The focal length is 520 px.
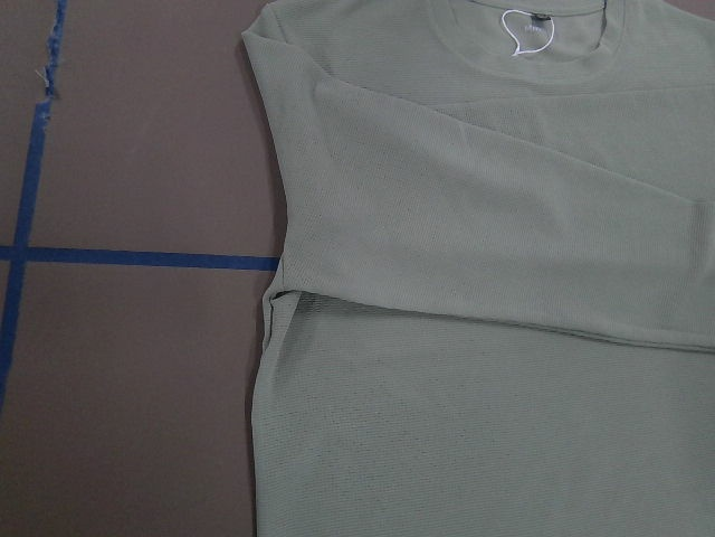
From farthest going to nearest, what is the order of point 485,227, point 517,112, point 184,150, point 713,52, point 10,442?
point 713,52 → point 517,112 → point 485,227 → point 184,150 → point 10,442

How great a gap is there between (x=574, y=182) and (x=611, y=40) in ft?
0.518

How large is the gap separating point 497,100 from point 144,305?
1.078 ft

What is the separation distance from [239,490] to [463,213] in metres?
0.259

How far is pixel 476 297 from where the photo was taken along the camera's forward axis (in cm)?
39.8

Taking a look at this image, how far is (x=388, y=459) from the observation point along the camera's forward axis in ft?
1.178

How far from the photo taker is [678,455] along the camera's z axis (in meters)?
0.397

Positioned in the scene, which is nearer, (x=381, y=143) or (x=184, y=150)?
(x=184, y=150)

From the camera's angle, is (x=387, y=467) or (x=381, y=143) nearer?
(x=387, y=467)

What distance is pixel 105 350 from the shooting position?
346 mm

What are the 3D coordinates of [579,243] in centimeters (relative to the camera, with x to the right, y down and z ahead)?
(18.1, -2.3, 42.5)

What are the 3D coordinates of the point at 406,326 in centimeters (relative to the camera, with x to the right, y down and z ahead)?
(3.5, 4.0, 38.3)

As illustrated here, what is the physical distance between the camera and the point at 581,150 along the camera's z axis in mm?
448

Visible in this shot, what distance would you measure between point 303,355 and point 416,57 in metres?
0.267

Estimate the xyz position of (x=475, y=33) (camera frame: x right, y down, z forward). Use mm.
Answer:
(104, -211, 459)

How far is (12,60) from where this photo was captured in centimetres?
38.1

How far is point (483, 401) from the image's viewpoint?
38.1cm

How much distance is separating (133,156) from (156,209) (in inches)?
1.77

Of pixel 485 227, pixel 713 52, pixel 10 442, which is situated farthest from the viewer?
pixel 713 52

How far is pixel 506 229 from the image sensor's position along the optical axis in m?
0.417

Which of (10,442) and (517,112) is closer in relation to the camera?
(10,442)

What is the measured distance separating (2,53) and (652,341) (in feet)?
1.787

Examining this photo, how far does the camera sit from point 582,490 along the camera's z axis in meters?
0.378
